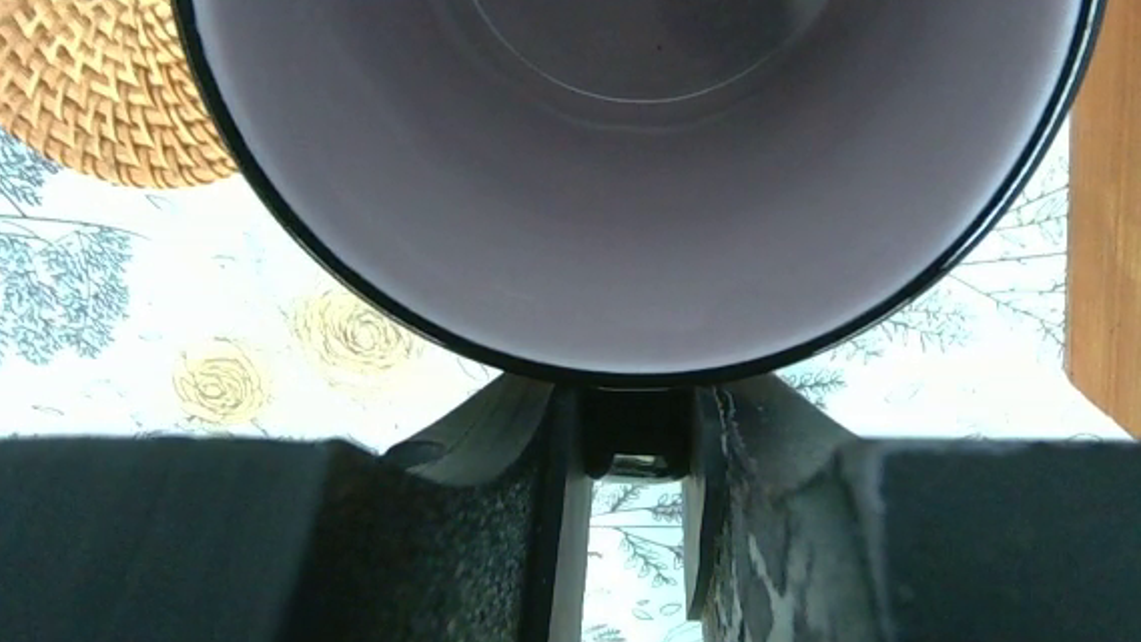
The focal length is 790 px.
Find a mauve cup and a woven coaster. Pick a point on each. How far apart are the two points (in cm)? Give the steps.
Mauve cup: at (638, 43), depth ≈ 14.8 cm
Woven coaster: at (95, 87), depth ≈ 18.4 cm
Difference across the image ≈ 12.9 cm
Depth difference = 18.4 - 14.8 = 3.6 cm
Straight-line distance = √(difference across the image² + depth difference²) = √(12.9² + 3.6²) = 13.4 cm
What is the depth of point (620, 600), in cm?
23.4
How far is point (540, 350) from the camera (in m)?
0.086
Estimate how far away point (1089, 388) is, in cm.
20.9
